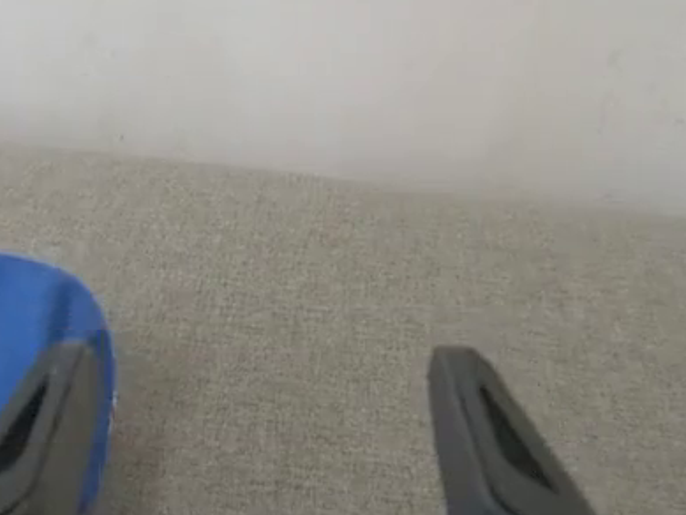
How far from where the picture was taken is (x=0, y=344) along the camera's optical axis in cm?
22.5

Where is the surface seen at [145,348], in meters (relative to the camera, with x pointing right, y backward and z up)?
(-0.068, -0.294, -0.031)

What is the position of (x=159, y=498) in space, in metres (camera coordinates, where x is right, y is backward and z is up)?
(-0.054, -0.250, -0.070)

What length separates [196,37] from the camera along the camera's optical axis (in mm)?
468

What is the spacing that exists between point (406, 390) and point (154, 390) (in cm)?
8.4

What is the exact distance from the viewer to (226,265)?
1.101 ft

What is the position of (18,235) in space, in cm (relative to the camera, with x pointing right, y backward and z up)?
(-12.8, -33.2, 0.8)

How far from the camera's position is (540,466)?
0.287 feet

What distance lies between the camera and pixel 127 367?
0.939 feet

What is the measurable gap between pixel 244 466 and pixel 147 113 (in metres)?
0.294

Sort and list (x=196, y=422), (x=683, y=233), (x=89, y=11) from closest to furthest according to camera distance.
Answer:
(x=196, y=422) < (x=683, y=233) < (x=89, y=11)

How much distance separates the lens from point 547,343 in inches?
12.95

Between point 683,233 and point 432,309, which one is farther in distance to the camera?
point 683,233

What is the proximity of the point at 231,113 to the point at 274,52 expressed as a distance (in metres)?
0.049

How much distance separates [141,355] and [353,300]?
84mm

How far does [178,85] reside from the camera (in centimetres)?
48.7

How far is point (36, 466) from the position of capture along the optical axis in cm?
8.5

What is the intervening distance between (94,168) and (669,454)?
10.05 inches

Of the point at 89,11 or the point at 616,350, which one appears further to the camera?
the point at 89,11

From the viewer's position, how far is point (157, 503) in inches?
9.77

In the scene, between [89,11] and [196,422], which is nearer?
[196,422]

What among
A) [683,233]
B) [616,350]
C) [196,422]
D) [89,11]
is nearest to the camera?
[196,422]

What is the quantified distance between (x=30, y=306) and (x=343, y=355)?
11.7 centimetres
